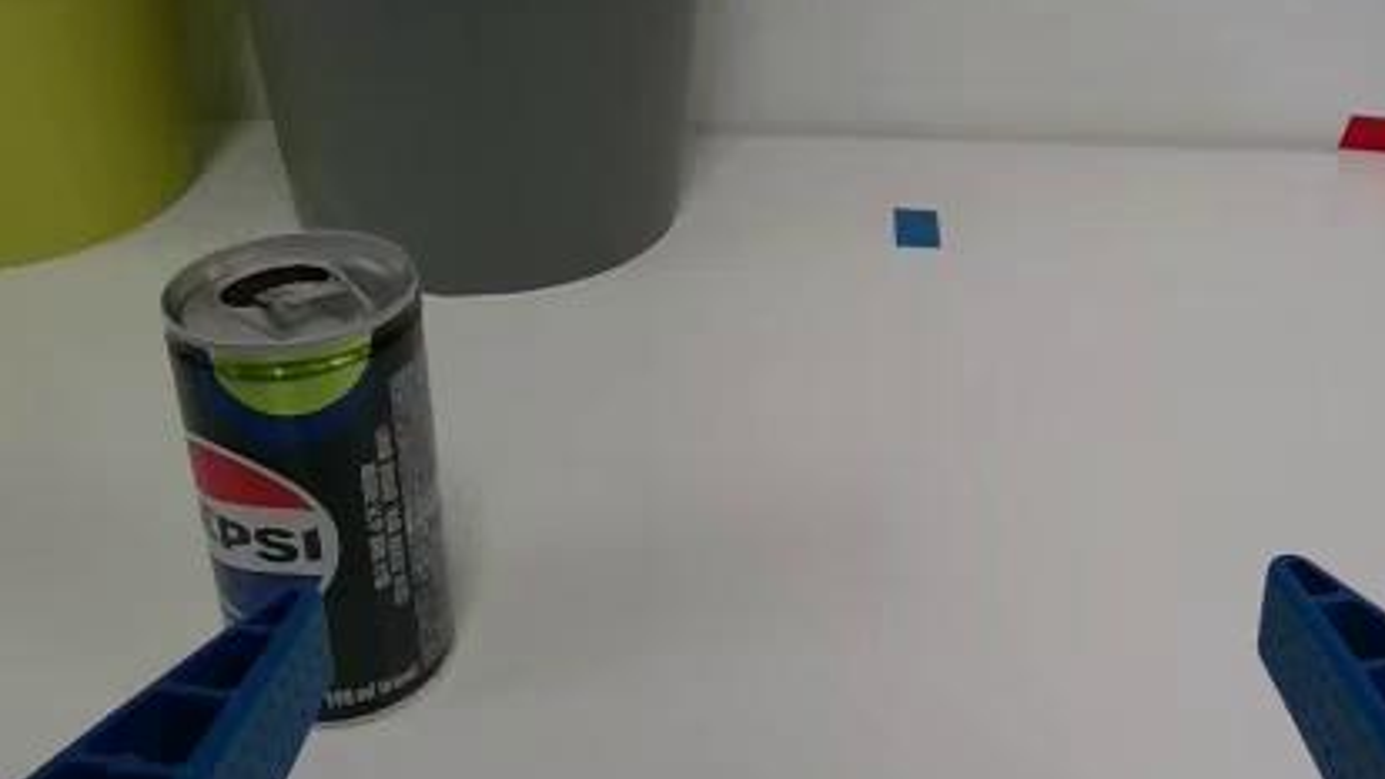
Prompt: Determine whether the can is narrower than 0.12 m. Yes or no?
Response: yes

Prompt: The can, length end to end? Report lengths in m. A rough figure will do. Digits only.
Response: 0.11

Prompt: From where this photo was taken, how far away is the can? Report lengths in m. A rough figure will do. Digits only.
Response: 0.27

